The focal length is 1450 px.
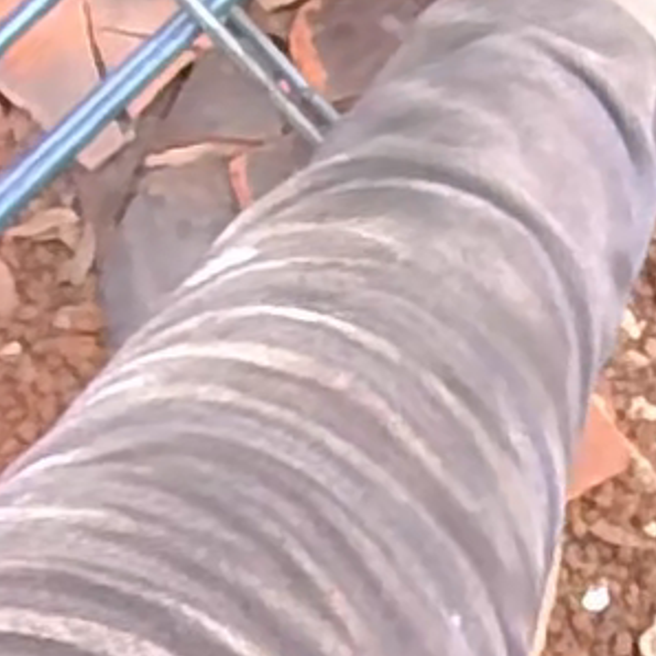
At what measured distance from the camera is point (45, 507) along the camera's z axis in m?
0.257

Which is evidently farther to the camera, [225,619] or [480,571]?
[480,571]

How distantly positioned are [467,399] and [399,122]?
0.082 meters

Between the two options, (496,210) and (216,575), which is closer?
(216,575)

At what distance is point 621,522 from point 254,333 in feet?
1.173

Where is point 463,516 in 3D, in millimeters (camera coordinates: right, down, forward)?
(26, 36, 283)

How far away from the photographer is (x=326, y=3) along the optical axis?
0.581m

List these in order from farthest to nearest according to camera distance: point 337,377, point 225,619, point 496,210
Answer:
1. point 496,210
2. point 337,377
3. point 225,619

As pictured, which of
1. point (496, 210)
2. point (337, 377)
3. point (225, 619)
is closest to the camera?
point (225, 619)

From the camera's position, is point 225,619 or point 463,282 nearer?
point 225,619

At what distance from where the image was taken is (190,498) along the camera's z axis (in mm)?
255

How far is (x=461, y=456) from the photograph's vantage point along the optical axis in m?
0.287

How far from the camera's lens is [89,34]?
58.0cm

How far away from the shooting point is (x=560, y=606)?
61.5 centimetres

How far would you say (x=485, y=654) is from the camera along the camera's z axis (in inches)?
11.11

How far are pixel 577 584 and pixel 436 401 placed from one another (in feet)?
1.144

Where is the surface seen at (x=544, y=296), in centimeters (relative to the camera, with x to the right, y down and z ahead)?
(4.8, -0.7, 31.8)

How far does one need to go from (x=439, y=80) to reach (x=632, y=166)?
53 millimetres

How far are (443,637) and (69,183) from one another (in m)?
0.364

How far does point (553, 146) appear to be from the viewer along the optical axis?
336 millimetres

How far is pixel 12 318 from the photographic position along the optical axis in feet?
1.964

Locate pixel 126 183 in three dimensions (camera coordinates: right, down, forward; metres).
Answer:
(-0.083, -0.059, 0.593)

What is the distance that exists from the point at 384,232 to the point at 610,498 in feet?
1.088
